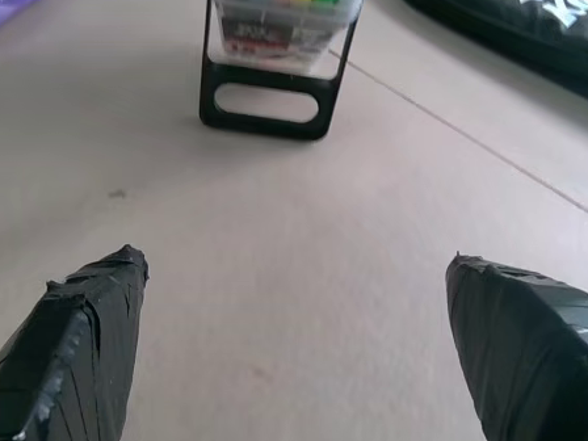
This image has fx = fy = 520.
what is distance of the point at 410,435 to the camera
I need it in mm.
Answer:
Around 194 mm.
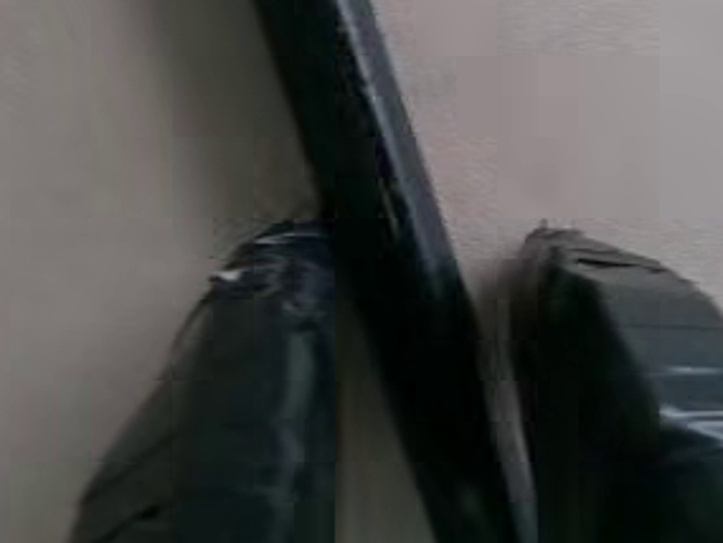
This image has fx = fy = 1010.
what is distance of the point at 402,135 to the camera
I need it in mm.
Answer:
Around 94 mm.
